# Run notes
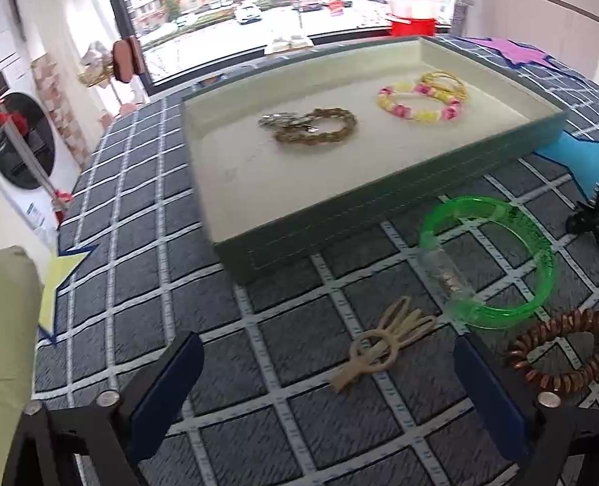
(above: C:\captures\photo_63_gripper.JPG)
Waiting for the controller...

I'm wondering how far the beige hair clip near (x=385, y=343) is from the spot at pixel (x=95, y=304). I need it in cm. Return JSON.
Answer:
{"value_cm": 17.5}
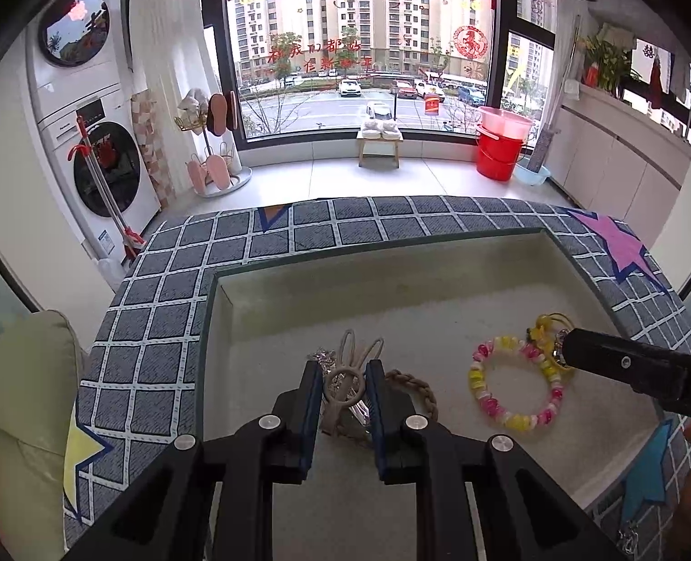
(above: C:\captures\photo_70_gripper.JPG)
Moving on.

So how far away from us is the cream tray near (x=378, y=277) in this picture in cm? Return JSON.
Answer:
{"value_cm": 20.1}
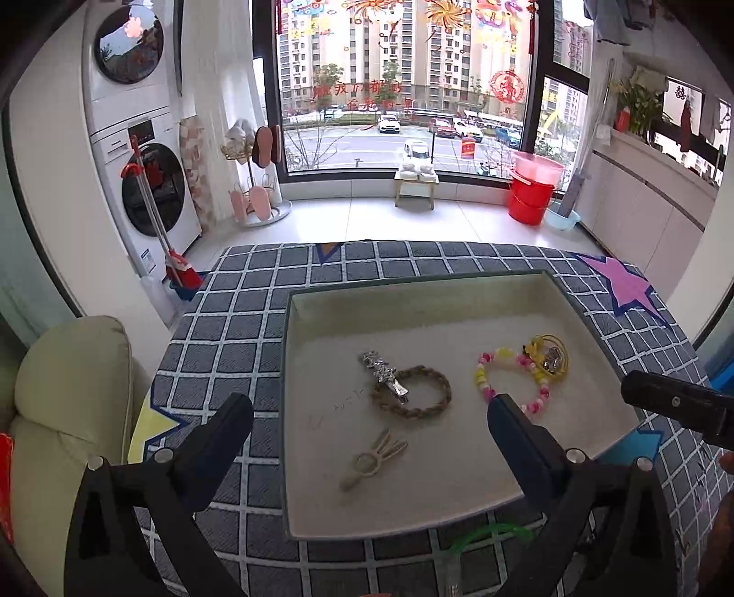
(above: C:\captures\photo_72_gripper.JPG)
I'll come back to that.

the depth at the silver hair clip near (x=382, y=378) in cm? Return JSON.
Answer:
{"value_cm": 21.6}
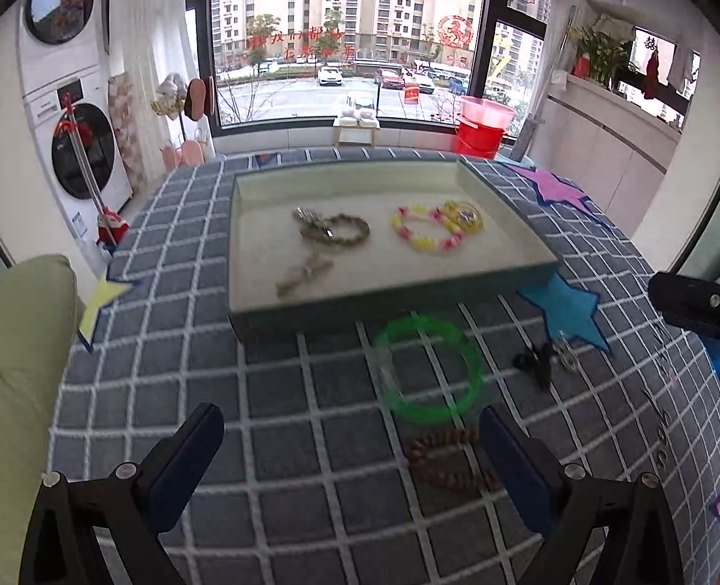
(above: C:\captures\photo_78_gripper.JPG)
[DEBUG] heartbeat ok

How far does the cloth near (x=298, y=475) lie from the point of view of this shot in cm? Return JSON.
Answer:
{"value_cm": 14.5}
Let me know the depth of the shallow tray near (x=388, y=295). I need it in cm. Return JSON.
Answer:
{"value_cm": 20.4}
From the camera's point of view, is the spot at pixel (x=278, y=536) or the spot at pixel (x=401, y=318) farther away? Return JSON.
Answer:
{"value": "spot at pixel (x=401, y=318)"}
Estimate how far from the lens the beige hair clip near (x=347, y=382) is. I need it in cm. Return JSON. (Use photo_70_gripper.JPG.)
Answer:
{"value_cm": 12.7}
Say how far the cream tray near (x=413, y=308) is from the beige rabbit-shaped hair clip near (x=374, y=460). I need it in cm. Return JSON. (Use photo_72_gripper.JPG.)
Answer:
{"value_cm": 15.1}
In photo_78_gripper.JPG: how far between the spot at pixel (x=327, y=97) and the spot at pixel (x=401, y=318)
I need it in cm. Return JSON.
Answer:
{"value_cm": 198.0}
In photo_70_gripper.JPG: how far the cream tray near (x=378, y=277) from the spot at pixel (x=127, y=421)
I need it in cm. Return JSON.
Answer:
{"value_cm": 21.4}
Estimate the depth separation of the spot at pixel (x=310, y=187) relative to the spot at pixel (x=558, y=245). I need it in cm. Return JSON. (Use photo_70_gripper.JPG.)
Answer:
{"value_cm": 127.2}
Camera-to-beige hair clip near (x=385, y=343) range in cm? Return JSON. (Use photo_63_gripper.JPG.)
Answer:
{"value_cm": 12.3}
